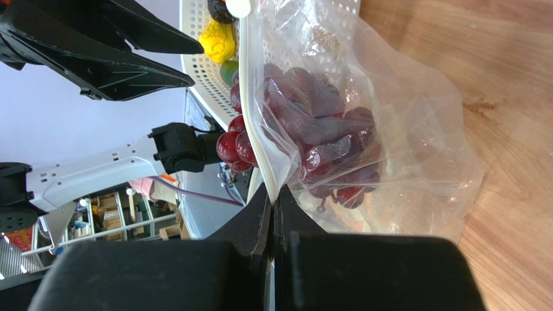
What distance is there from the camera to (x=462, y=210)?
8.93 inches

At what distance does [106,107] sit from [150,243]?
2.739ft

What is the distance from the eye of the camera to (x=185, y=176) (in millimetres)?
937

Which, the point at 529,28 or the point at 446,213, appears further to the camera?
the point at 446,213

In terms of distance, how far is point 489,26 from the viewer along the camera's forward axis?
0.195m

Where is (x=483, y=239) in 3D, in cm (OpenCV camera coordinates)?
(16.7, 6.8, 21.9)

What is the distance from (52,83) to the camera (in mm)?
653

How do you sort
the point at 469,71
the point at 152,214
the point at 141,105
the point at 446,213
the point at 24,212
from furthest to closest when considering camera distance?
the point at 152,214
the point at 141,105
the point at 24,212
the point at 446,213
the point at 469,71

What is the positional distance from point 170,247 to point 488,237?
26.1cm

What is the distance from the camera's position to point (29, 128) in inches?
27.16

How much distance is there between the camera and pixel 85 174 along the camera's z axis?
17.59 inches

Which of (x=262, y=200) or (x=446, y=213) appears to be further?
(x=446, y=213)

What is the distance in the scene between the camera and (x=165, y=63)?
2.345 ft

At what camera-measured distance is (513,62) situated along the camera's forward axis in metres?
0.187

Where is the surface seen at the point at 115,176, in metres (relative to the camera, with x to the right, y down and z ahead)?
(-0.264, 0.037, 0.465)

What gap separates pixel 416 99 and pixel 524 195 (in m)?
0.103

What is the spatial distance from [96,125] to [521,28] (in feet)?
2.821

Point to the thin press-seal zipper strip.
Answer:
(254, 129)
